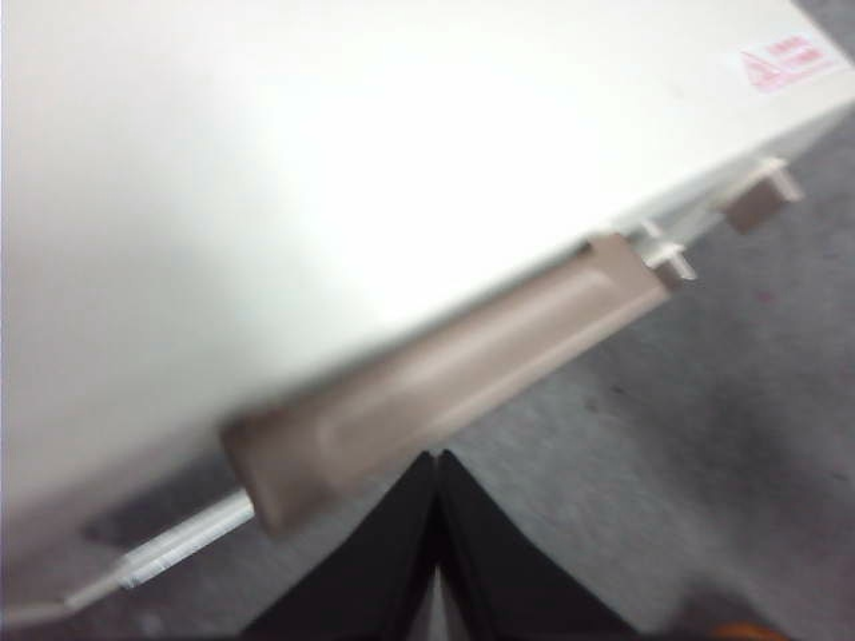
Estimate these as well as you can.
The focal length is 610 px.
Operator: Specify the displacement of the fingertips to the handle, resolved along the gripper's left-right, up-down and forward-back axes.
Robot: Right by 4 mm; up by 2 mm; forward by 42 mm
